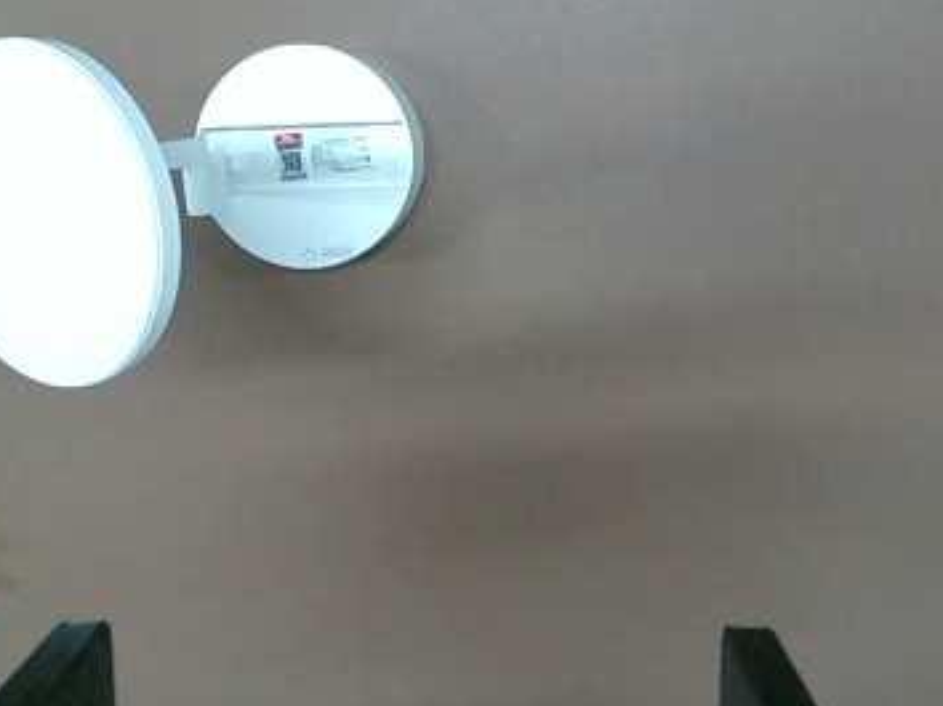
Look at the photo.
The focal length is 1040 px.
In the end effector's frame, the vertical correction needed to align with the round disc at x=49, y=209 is 6.3 centimetres up.
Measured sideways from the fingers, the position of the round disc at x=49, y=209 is 13.3 centimetres left.
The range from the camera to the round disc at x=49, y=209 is 33.7 centimetres.
